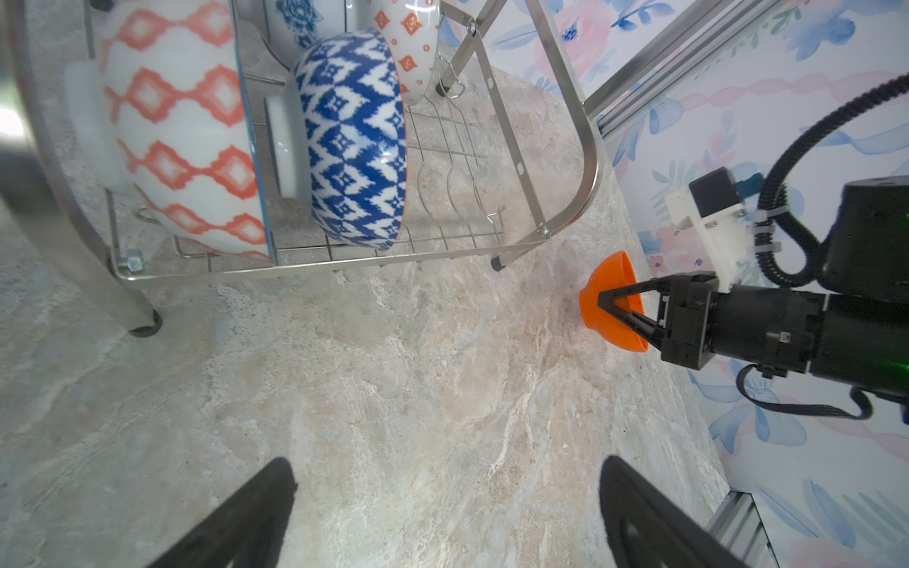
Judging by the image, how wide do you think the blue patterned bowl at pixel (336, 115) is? about 6.7 cm
